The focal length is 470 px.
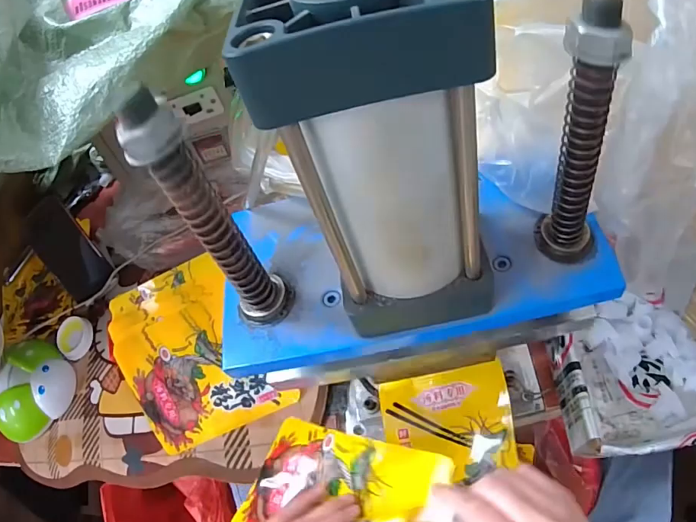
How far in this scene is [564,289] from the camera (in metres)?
0.239

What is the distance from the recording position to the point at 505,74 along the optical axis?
0.215 m

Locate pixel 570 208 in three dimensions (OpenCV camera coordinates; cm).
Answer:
(11.6, -2.9, 22.5)

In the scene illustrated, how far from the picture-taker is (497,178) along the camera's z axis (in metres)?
0.269

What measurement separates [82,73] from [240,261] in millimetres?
234

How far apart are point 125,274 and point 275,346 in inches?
19.71

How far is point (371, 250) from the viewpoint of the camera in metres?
0.197

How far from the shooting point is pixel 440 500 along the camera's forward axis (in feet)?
0.843

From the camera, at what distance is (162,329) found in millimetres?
500

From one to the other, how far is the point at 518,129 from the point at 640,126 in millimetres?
76

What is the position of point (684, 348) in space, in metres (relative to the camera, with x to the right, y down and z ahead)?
(0.340, 0.087, 0.380)

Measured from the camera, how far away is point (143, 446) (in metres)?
0.504

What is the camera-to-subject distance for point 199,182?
19.5cm

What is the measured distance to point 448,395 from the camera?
39.7 cm

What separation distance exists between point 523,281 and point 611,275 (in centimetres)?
5.3

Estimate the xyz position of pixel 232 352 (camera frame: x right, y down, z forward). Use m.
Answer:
(-0.069, 0.053, 0.266)
